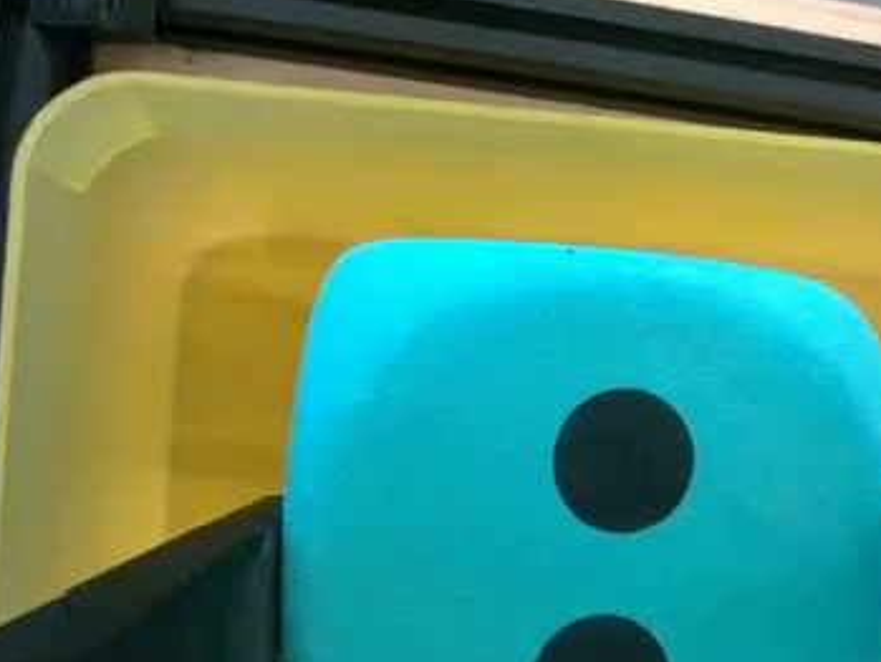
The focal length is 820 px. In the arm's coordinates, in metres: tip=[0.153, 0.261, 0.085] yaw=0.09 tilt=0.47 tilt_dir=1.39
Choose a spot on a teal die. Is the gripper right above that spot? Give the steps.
Teal die: pixel (589, 526)
Spot straight below the gripper: (597, 523)
Error right in the image ≈ -0.004 m
Error up in the image ≈ 0.000 m
Image right, in the arm's axes = (cos(yaw), sin(yaw)) = (cos(0.09), sin(0.09)) = (0.996, 0.090)
Image up, in the arm's axes = (-sin(yaw), cos(yaw)) = (-0.090, 0.996)
Move = error right × image right + error up × image up = -0.004 × (0.996, 0.090) + 0.000 × (-0.090, 0.996) = (-0.004, 0.000) m
Target = tip + move = (0.153, 0.261) + (-0.004, 0.000) = (0.149, 0.261) m
Distance to move = √((-0.004)² + 0.000²) = 0.004 m
Lined up (within 0.02 m)? 0.004 < 0.02, so yes
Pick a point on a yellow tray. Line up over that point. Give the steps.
Yellow tray: pixel (87, 173)
Spot straight below the gripper: (597, 523)
Error right in the image ≈ -0.084 m
Error up in the image ≈ 0.060 m
Image right, in the arm's axes = (cos(yaw), sin(yaw)) = (cos(0.09), sin(0.09)) = (0.996, 0.090)
Image up, in the arm's axes = (-sin(yaw), cos(yaw)) = (-0.090, 0.996)
Move = error right × image right + error up × image up = -0.084 × (0.996, 0.090) + 0.060 × (-0.090, 0.996) = (-0.089, 0.052) m
Target = tip + move = (0.153, 0.261) + (-0.089, 0.052) = (0.064, 0.313) m
Distance to move = √((-0.089)² + 0.052²) = 0.103 m
Lined up already (within 0.02 m)? 0.103 ≥ 0.02, so no
